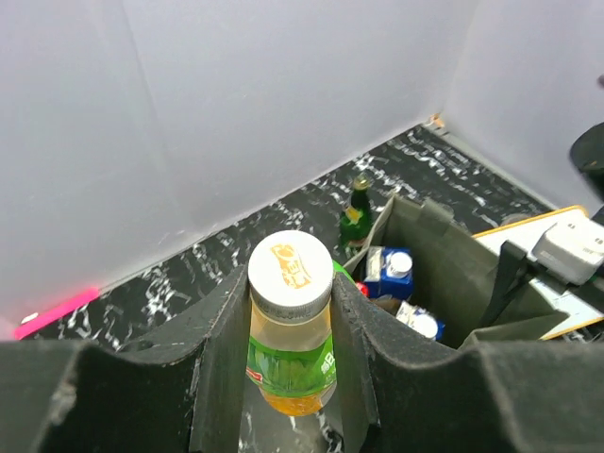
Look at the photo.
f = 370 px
(1) Estimate how far from the lens the spot at (146, 289) is. Report lengths in centimeters.
Solution: 76.6 centimeters
(2) Tell me which of the bottle at (291, 349) and the spot at (118, 308) is more distant from the lens.
Solution: the spot at (118, 308)
(3) Estimate the distance from the camera to the bag at (453, 268). Report lengths in centimeters.
Solution: 50.8 centimeters
(4) Please estimate how far the bag at (453, 268) lies from the spot at (177, 171). Report lengths in centimeters.
Solution: 52.0 centimeters
